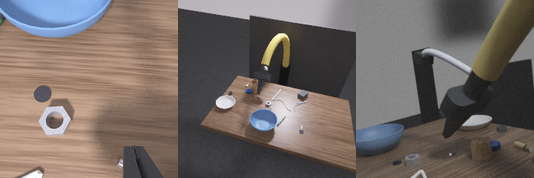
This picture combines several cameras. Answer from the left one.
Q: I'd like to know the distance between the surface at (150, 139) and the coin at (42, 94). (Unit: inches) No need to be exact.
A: 6 inches
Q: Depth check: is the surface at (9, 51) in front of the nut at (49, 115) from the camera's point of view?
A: No
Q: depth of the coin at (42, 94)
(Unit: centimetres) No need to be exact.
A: 24 centimetres
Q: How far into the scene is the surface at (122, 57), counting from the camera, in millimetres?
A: 256 millimetres
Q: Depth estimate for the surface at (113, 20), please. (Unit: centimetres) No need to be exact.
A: 28 centimetres
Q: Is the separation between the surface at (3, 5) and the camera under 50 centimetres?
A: Yes
